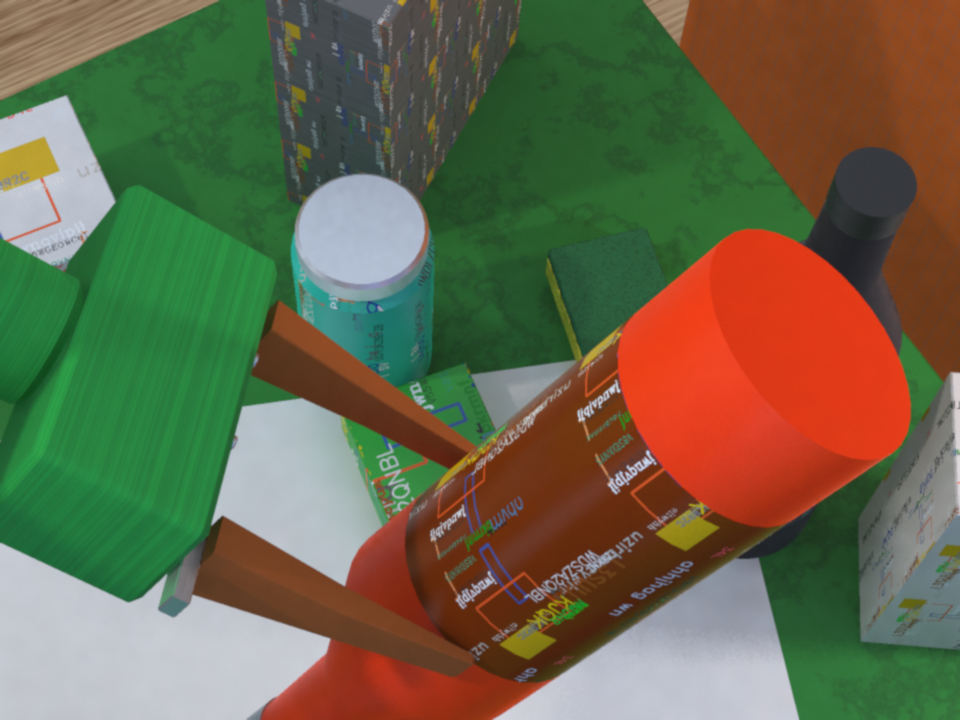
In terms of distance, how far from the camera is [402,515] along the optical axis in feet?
1.965

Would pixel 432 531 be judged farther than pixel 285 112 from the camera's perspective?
No

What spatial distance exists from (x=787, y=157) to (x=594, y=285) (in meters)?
0.476

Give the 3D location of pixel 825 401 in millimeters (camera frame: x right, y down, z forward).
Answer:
(95, 11, 494)

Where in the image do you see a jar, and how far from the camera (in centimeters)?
(368,273), 82.4 centimeters

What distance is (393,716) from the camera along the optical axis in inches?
24.27

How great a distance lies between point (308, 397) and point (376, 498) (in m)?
0.298

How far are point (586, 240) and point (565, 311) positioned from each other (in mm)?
57

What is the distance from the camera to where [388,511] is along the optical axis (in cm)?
88.7

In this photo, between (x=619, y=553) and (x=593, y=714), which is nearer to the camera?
(x=619, y=553)

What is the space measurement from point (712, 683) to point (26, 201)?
0.420m

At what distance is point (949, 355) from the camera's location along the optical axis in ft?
4.273

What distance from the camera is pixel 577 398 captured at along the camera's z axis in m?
0.526

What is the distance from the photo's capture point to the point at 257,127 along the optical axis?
1015mm

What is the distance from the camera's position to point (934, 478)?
0.779 m

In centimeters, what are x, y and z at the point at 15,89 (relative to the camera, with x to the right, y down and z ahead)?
(-50.3, -29.3, 195.1)

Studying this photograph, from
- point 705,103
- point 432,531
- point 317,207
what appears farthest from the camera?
point 705,103

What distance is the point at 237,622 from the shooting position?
88.8 centimetres
